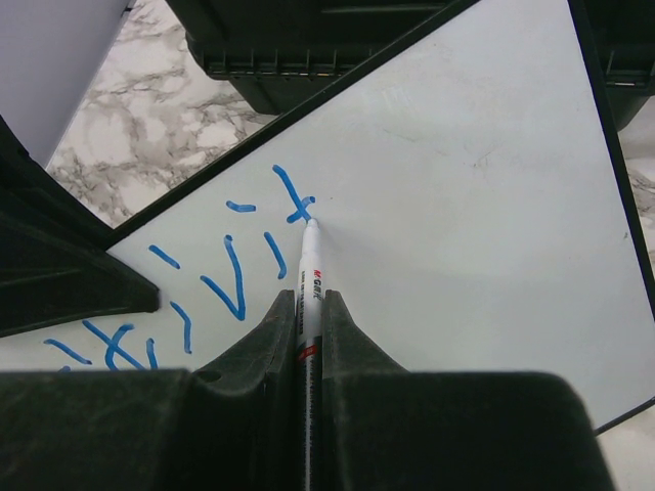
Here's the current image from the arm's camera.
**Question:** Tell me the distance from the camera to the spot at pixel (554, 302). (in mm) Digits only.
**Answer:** 223

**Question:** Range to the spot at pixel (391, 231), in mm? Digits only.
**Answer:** 192

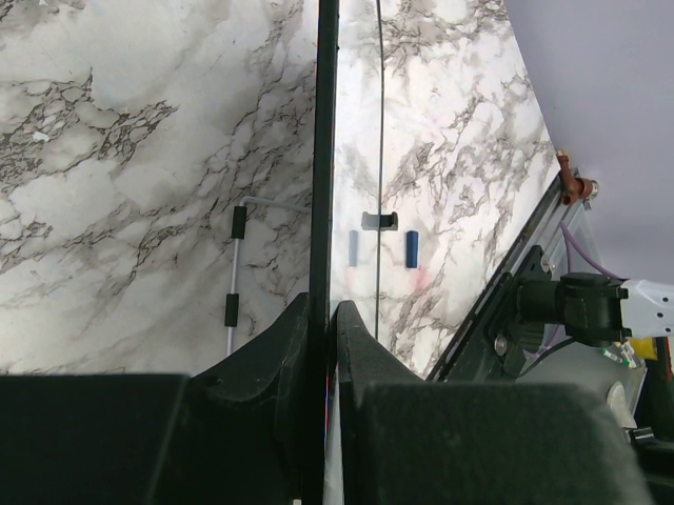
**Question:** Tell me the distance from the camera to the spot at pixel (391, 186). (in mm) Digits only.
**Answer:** 453

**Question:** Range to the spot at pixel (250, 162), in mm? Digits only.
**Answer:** 345

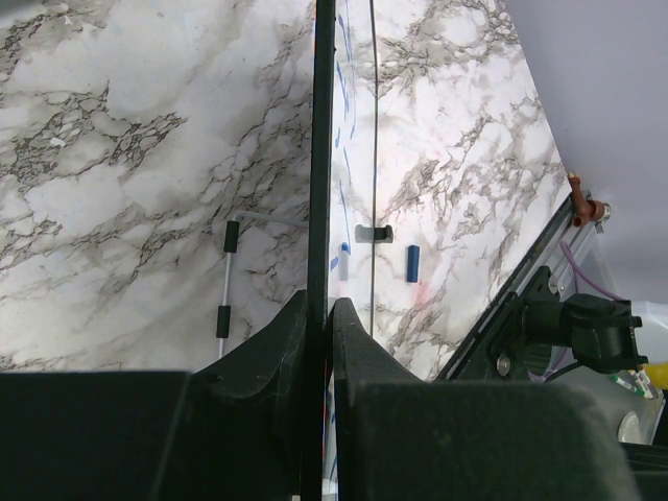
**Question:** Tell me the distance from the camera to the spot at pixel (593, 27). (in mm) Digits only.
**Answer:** 592

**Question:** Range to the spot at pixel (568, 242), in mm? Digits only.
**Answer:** 700

